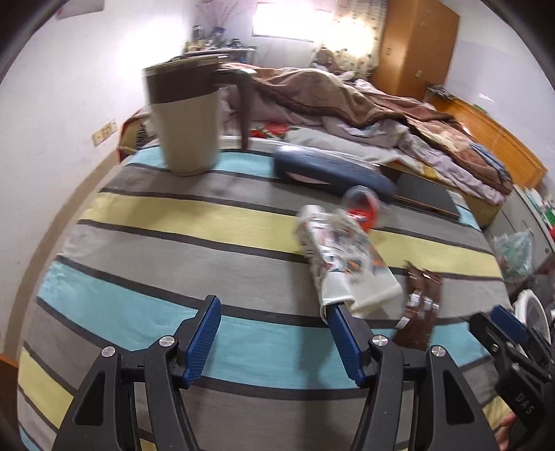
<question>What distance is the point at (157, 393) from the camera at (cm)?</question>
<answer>Roughly 4.6 centimeters.</answer>
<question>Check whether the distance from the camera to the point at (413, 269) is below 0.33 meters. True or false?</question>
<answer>True</answer>
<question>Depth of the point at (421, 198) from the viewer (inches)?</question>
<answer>Looks like 9.6 inches.</answer>
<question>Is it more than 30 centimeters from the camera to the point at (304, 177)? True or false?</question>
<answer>False</answer>
